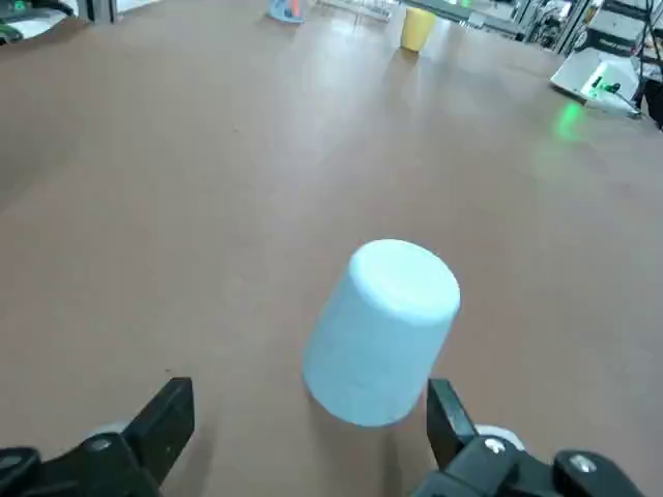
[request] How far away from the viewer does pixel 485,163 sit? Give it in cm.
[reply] 56 centimeters
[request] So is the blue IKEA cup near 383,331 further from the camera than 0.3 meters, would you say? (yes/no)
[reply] no
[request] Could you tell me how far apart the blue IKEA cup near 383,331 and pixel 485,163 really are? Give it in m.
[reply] 0.44 meters
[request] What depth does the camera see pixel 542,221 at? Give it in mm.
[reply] 464 millimeters
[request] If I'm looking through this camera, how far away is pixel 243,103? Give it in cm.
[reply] 51 centimeters
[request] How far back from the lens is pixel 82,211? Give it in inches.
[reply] 12 inches
